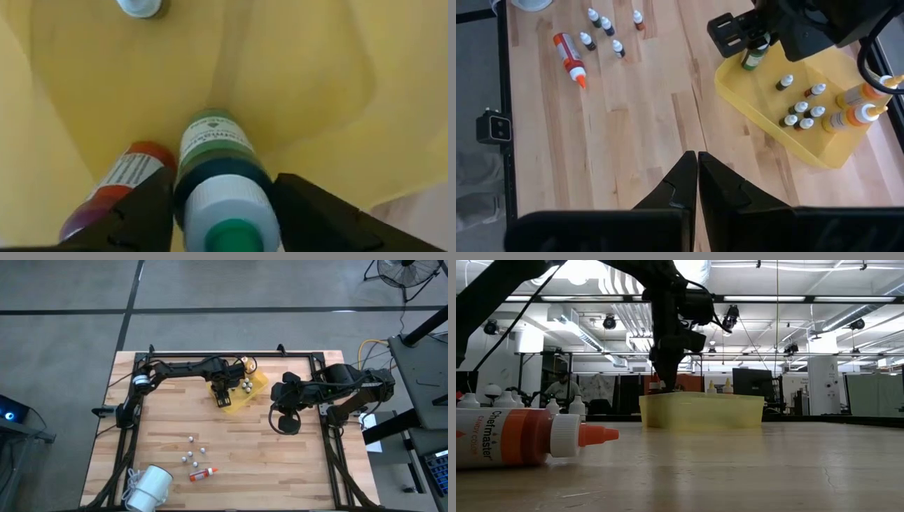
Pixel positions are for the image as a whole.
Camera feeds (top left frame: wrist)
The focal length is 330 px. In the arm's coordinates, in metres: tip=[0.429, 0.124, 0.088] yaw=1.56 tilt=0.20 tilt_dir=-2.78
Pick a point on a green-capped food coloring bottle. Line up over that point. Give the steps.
Green-capped food coloring bottle: at (222, 189)
Spot straight below the gripper: (228, 183)
Offset right in the image ~ -0.002 m
Offset up in the image ~ 0.005 m
Image right, in the arm's axes = (cos(yaw), sin(yaw)) = (cos(1.56), sin(1.56)) = (0.011, 1.000)
Image up, in the arm's axes = (-sin(yaw), cos(yaw)) = (-1.000, 0.011)
Move = offset right * image right + offset up * image up = -0.002 * (0.011, 1.000) + 0.005 * (-1.000, 0.011) = (-0.005, -0.002) m
Target = tip + move = (0.429, 0.124) + (-0.005, -0.002) = (0.424, 0.122) m
Distance to move = sqrt((-0.005)**2 + (-0.002)**2) = 0.005 m
Already lined up (within 0.02 m)? 0.005 < 0.02, so yes
